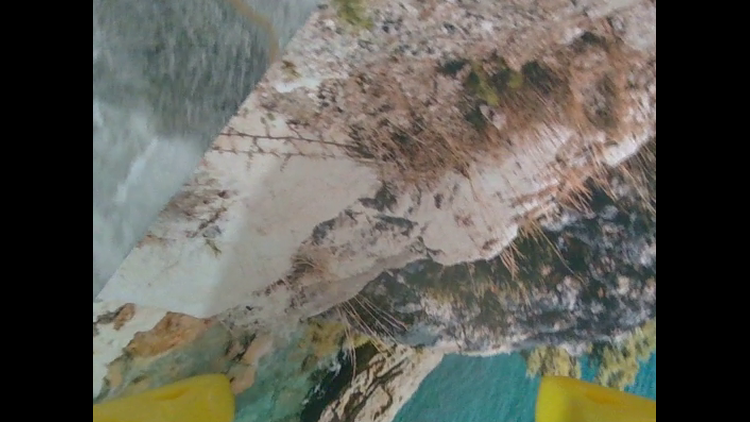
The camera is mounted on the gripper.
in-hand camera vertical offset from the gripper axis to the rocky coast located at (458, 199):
Up 1.3 inches
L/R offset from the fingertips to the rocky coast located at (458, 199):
Right 0.8 inches
